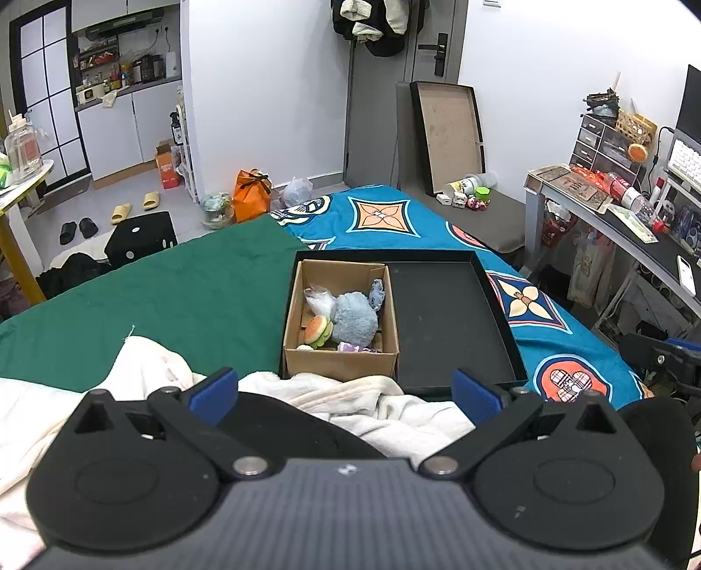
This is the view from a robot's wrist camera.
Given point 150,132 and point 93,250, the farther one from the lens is point 150,132.
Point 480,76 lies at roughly 3.1 ft from the camera.
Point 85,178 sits 6.7 ft from the camera.
